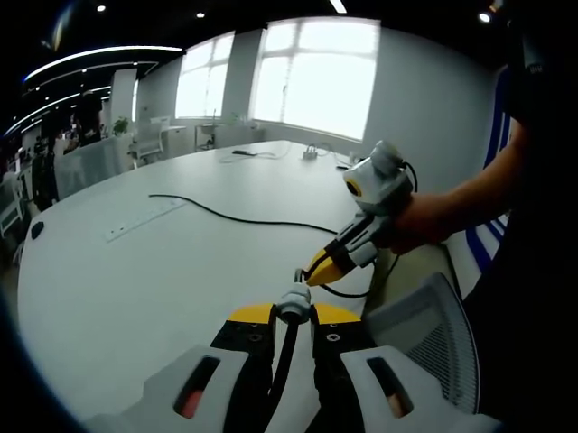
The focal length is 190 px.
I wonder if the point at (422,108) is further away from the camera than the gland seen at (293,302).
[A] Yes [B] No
[A] Yes
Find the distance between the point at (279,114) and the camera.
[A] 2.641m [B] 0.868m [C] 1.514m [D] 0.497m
[A] 2.641m
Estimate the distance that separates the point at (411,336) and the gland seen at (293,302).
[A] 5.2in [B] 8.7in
[B] 8.7in
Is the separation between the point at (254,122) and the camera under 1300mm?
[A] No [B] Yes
[A] No
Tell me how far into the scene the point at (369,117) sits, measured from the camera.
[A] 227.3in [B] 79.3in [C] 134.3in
[B] 79.3in
